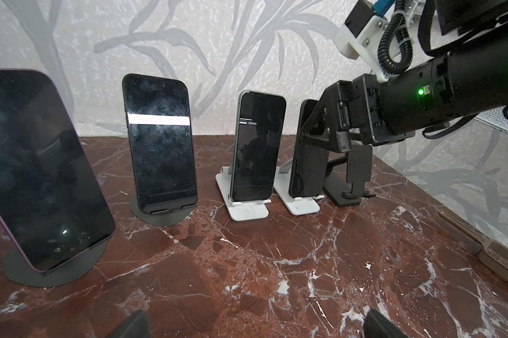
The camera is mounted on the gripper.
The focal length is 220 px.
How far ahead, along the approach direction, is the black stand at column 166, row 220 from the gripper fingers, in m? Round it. Roughly 0.20m ahead of the tips.
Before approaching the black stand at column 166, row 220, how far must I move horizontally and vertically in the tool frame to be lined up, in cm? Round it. Go 13cm left and 8cm down.
